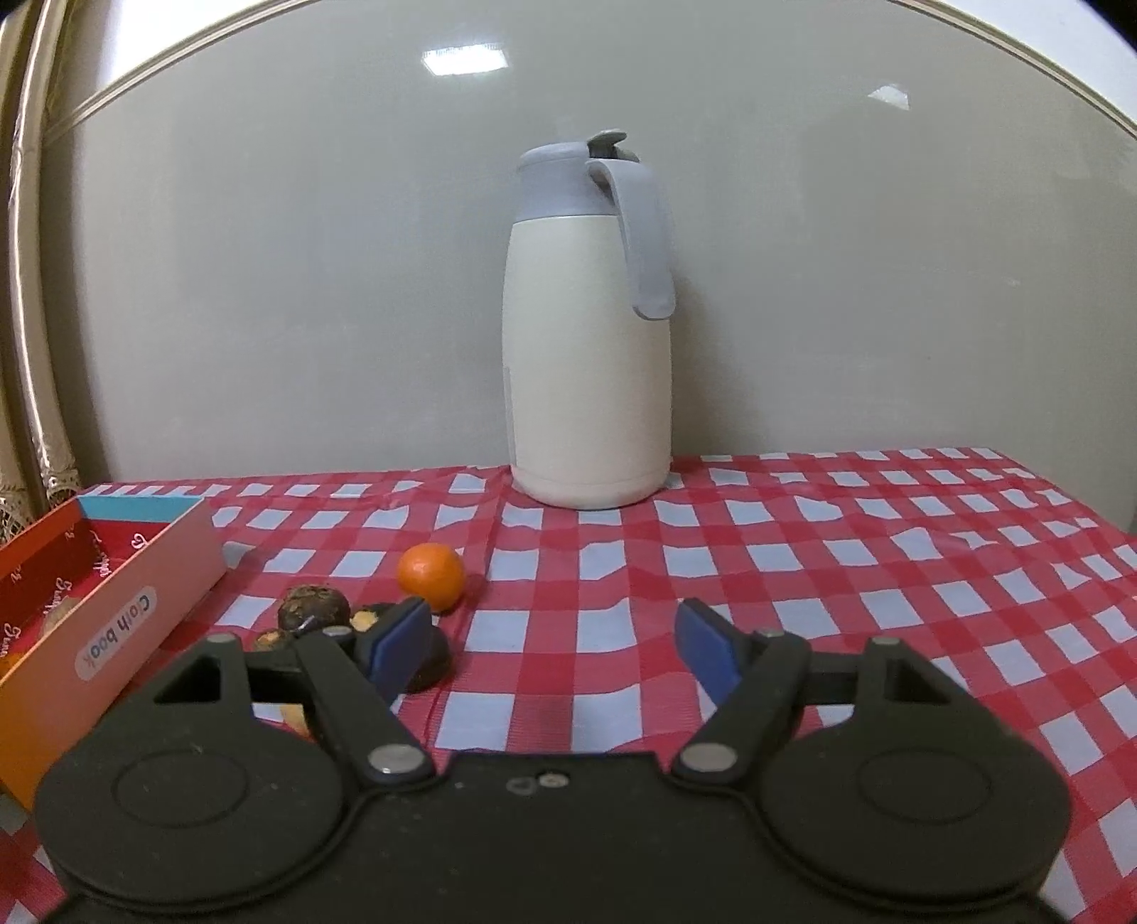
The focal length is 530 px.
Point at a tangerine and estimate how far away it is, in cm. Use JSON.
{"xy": [432, 572], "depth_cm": 26.9}
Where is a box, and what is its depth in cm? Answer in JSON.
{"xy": [132, 563], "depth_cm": 22.4}
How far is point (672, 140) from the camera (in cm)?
40.3
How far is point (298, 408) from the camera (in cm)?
51.9
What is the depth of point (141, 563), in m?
0.23
